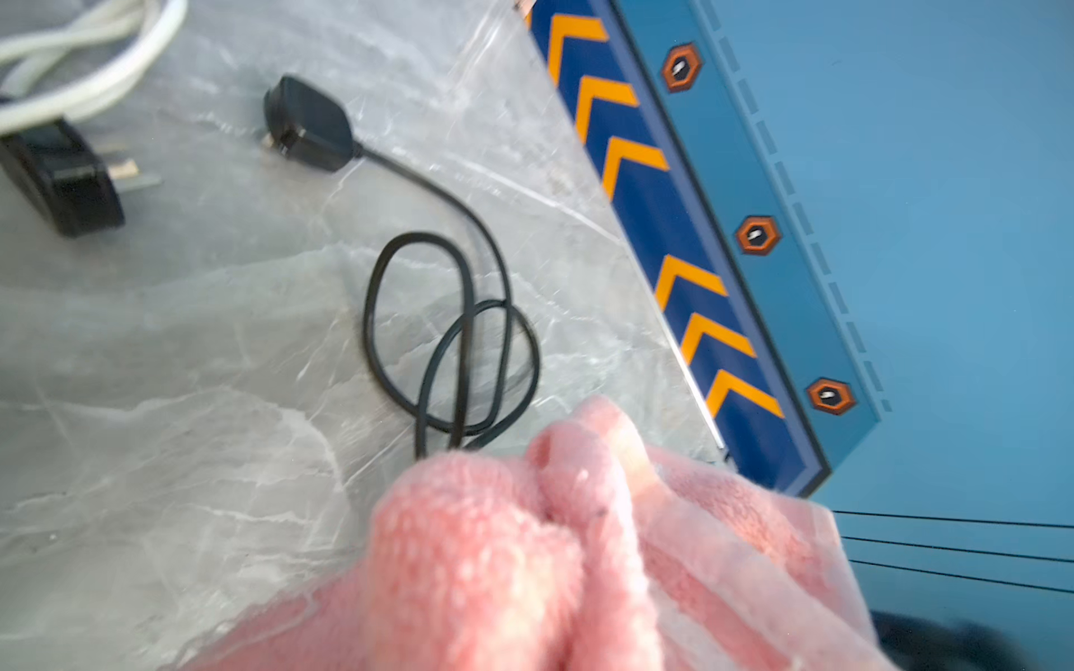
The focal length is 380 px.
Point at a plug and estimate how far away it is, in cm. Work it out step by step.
Position in the image: (304, 115)
Edge pixels: (292, 157), (328, 96)
Apparent size = √((328 − 292)² + (157 − 96)²) = 71 px
Actual size ≈ 4.3 cm
Depth = focal length × actual size / apparent size = 380 × 4.3 / 71 = 23.0 cm
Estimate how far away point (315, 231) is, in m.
0.24
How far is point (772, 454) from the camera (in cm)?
51.8
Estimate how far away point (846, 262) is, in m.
0.39
